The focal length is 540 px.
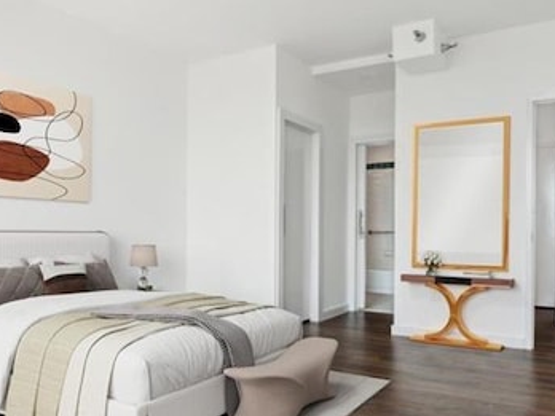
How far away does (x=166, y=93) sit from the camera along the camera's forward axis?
5.66 m

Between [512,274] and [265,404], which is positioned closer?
[265,404]

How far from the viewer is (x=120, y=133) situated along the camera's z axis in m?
5.08

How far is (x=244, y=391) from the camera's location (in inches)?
104

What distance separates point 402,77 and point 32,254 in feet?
12.3

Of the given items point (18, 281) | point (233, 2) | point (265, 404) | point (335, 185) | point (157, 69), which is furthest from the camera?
point (335, 185)

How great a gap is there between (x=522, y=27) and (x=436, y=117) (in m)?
1.03

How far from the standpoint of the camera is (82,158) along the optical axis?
4.63 metres

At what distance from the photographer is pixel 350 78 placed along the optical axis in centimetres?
615

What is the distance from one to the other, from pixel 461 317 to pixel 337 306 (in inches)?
70.5

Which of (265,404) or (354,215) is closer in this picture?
(265,404)

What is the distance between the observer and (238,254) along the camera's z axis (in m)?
5.52

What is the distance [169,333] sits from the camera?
2600 millimetres

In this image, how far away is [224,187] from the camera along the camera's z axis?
5662mm

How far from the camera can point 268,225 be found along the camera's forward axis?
5344 mm

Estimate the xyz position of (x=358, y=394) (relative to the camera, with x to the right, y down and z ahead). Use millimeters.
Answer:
(499, 1160, 3282)

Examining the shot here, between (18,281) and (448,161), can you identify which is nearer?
(18,281)

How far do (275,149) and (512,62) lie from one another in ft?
7.52

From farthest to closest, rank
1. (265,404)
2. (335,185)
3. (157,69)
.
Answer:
(335,185), (157,69), (265,404)

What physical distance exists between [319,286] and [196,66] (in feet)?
9.14

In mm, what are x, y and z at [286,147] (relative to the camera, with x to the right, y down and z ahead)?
(92, -646, 5800)

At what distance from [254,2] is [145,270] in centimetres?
254

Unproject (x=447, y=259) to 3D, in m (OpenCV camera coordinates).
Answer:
(1.61, 0.49, 5.07)
